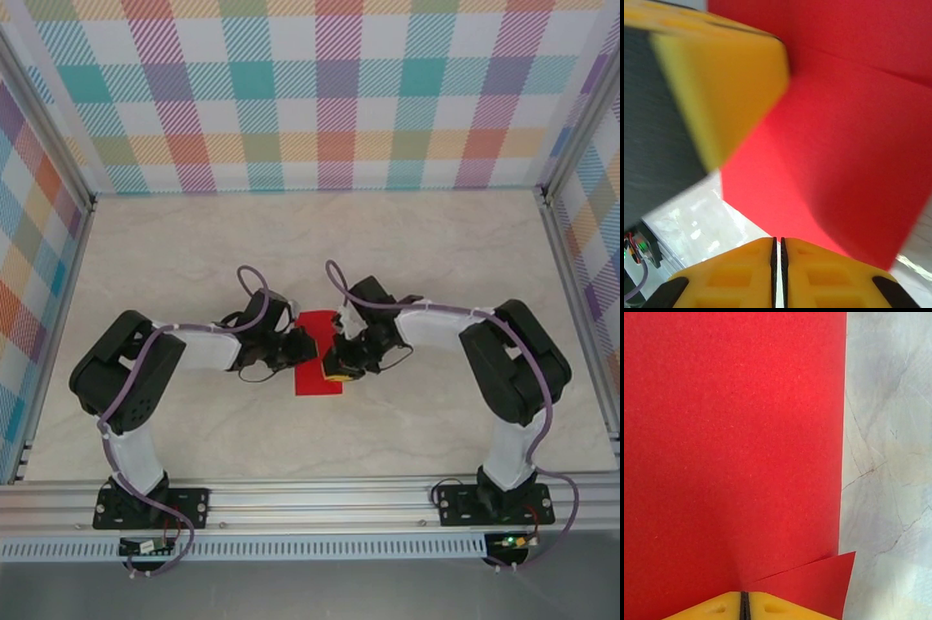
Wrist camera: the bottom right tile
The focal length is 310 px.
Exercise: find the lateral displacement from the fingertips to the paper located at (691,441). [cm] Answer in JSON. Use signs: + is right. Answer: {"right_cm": -1.3}
